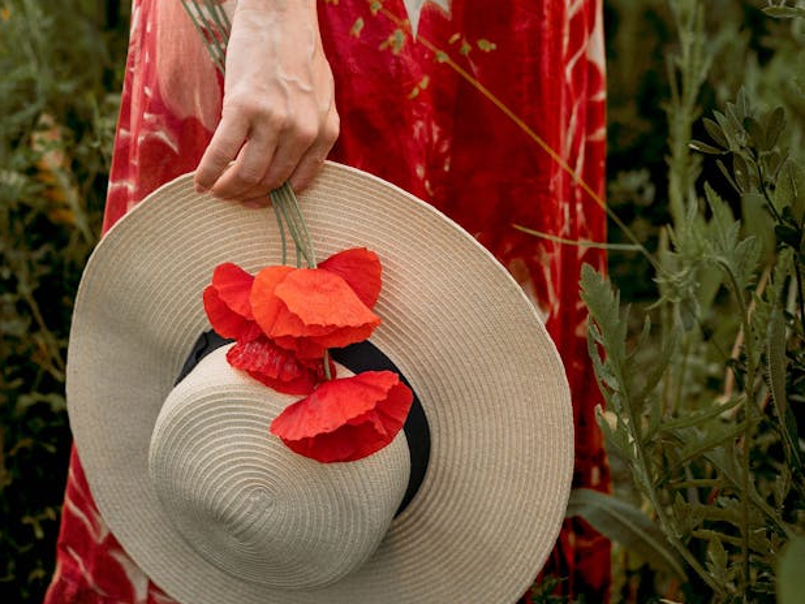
which farther point column 115, row 486 or the red poppy flower at pixel column 345, row 417 ... Point column 115, row 486.
depth at the straw hat at pixel column 287, row 501 ... 1.41 meters.
distance from camera to point column 498, row 44 ... 1.58 meters.
